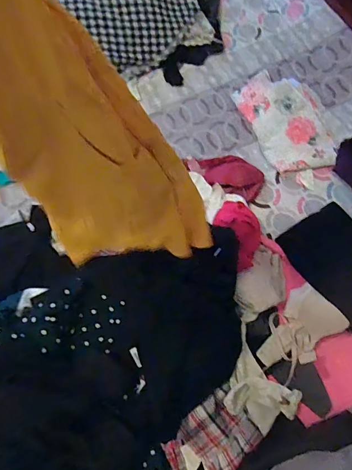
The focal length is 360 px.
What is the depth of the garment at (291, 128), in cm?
105.2
